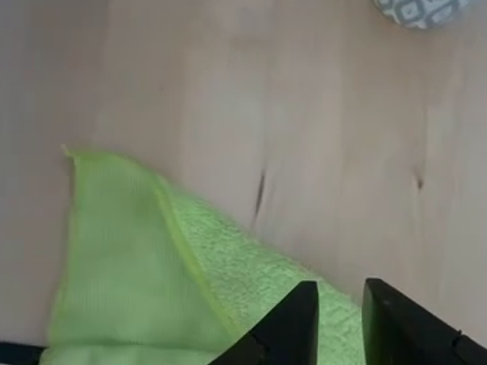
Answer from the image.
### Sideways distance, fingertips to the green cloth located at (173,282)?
Estimate: 78 mm to the left.

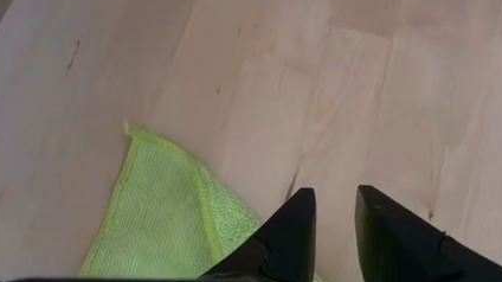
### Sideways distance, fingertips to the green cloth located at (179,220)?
Estimate: 77 mm to the left.

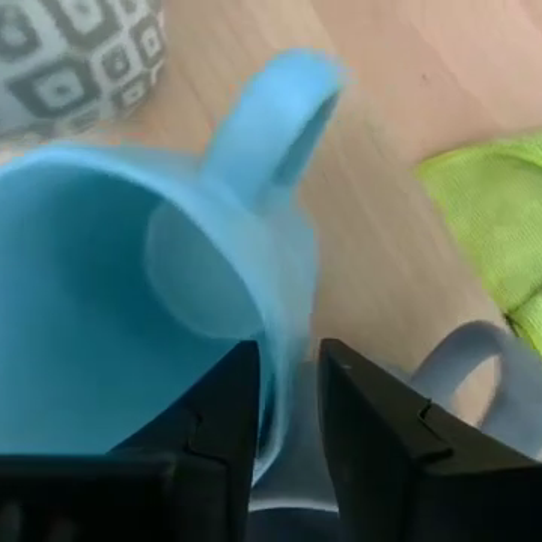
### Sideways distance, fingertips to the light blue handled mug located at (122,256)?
Estimate: 50 mm to the left.

